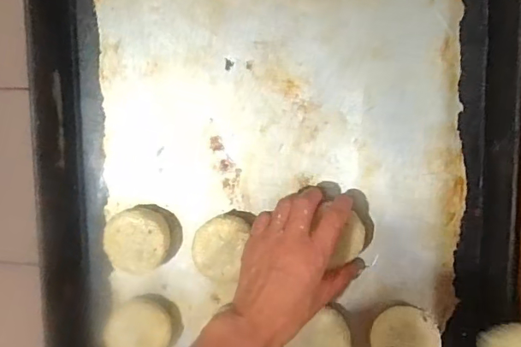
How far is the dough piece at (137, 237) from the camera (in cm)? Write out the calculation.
Edges: (102, 241), (170, 241)
Real size ≈ 6.5 cm
Size in the image = 170 − 102 = 68 px
Focal length ≈ 500 px
Depth = focal length × real size ÷ size in the image = 500 × 6.5 ÷ 68 = 47.8 cm
